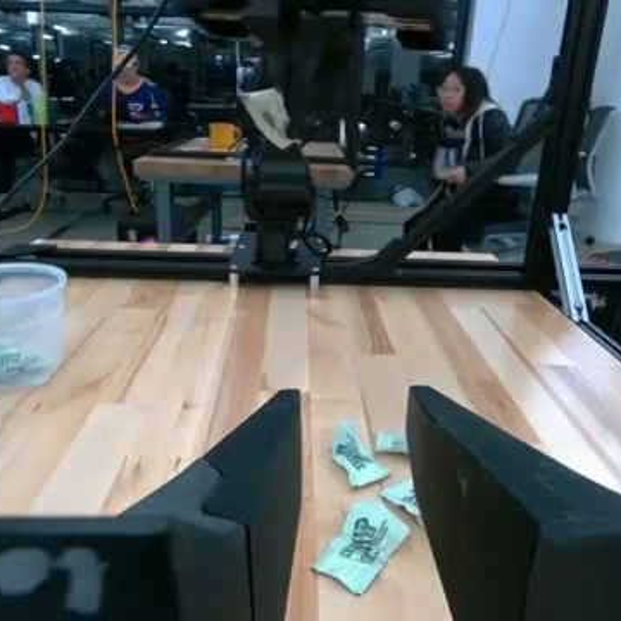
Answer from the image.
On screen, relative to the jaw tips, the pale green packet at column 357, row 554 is lower.
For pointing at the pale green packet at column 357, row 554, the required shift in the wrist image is down.
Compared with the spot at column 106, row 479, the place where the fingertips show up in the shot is higher.
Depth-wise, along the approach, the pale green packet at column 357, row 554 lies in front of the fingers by 0.153 metres.
